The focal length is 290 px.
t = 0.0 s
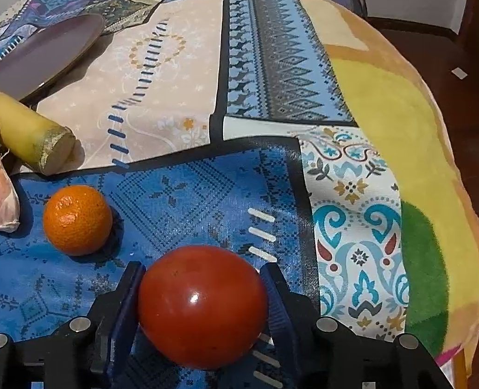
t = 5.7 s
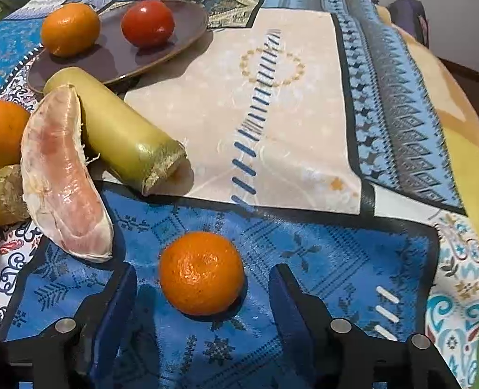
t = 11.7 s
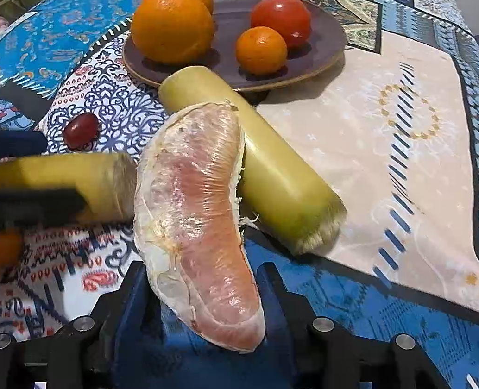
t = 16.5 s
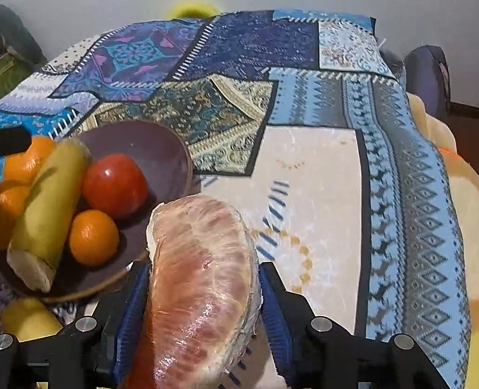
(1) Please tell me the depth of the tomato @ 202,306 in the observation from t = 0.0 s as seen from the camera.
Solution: 0.086 m
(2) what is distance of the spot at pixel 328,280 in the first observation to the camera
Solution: 0.123 m
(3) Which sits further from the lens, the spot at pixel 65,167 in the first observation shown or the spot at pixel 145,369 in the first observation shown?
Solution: The spot at pixel 65,167 in the first observation shown
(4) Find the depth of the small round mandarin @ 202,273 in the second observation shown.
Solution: 0.110 m
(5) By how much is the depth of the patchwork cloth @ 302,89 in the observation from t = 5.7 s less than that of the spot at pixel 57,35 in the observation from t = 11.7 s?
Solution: 0.055 m
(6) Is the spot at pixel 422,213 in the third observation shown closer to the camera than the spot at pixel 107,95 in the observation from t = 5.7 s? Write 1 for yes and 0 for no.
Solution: 1
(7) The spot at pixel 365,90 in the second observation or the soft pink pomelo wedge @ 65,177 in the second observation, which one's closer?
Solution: The soft pink pomelo wedge @ 65,177 in the second observation
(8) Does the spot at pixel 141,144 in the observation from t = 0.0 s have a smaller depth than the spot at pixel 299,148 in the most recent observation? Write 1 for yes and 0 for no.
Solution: 1
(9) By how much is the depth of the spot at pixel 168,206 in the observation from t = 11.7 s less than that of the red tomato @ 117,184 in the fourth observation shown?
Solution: 0.070 m
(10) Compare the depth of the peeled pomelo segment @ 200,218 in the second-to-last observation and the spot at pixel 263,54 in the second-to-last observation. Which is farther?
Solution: The spot at pixel 263,54 in the second-to-last observation
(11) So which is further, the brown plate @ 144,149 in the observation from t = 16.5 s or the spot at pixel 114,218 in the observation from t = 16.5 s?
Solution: The brown plate @ 144,149 in the observation from t = 16.5 s
